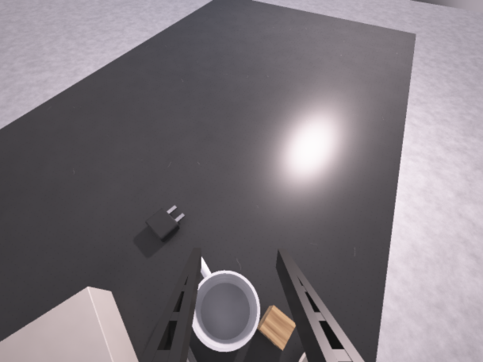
<question>How much do the fingers need to go left or right to get in line with the plug?
[A] 10.8 cm left
[B] 10.8 cm right</question>
<answer>[A] 10.8 cm left</answer>
<question>what depth is the mug at
[A] 28.8 cm
[B] 20.0 cm
[C] 13.9 cm
[D] 41.5 cm</question>
<answer>[A] 28.8 cm</answer>
<question>How do I reposition the tool tip sideways and up or down so it's aimed at the mug?
[A] 0.8 cm left and 17.8 cm up
[B] 0.8 cm left and 17.8 cm down</question>
<answer>[B] 0.8 cm left and 17.8 cm down</answer>
<question>Lateral shift needed to align the end effector with the block at (x=276, y=326)?
[A] 5.5 cm right
[B] 5.5 cm left</question>
<answer>[A] 5.5 cm right</answer>
